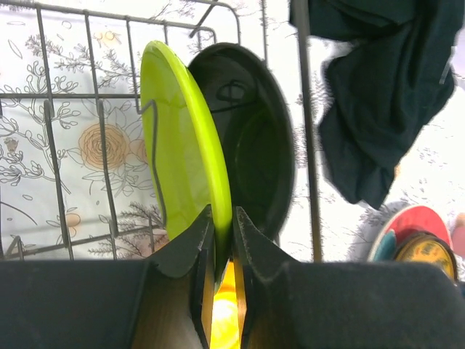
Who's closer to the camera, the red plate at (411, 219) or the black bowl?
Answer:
black bowl
